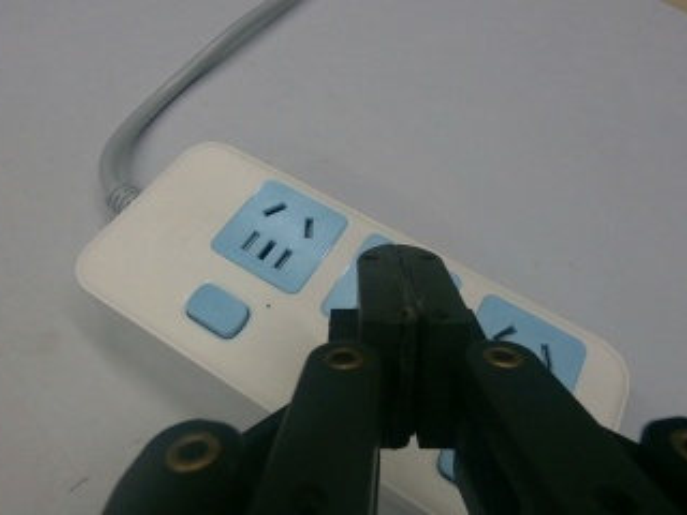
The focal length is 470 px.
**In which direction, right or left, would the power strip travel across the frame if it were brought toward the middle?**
Right

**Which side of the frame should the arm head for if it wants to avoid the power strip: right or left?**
Right

